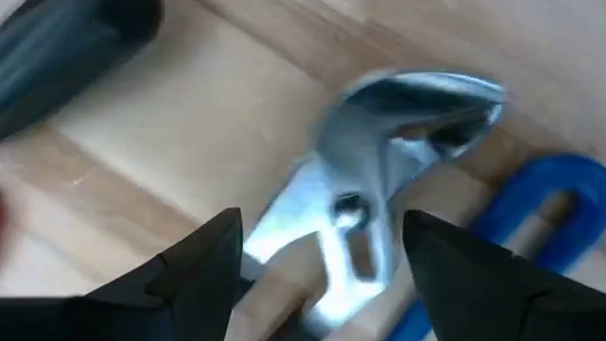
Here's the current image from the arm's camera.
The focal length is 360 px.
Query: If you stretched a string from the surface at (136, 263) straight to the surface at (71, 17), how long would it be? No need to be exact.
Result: Somewhere around 10 centimetres.
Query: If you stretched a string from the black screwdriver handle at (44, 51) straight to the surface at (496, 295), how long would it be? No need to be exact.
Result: Somewhere around 12 centimetres.
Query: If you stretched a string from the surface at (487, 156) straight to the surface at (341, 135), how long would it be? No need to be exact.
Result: Somewhere around 4 centimetres.
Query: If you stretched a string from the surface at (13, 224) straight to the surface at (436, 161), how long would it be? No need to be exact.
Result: Somewhere around 17 centimetres.
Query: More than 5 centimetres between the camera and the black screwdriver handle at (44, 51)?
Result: Yes
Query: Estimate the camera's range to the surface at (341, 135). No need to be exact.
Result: 10 centimetres or so.
